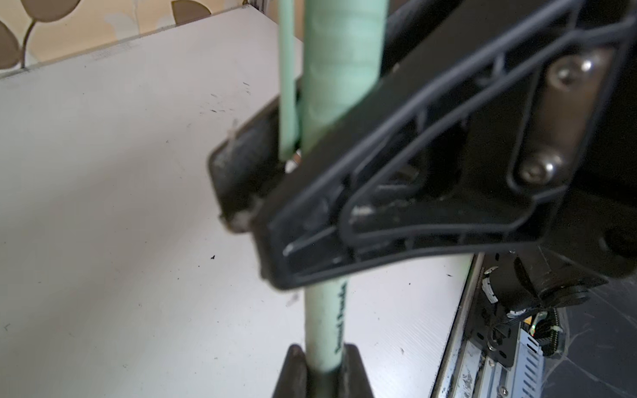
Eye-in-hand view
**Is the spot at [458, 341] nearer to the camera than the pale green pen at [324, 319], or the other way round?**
Of the pale green pen at [324, 319] and the spot at [458, 341], the camera is closer to the pale green pen at [324, 319].

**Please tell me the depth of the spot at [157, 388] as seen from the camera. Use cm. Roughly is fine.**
Measured from the camera, the spot at [157, 388] is 27 centimetres away.

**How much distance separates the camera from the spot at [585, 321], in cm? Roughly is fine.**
Along the camera's viewing axis, the spot at [585, 321] is 45 centimetres out.

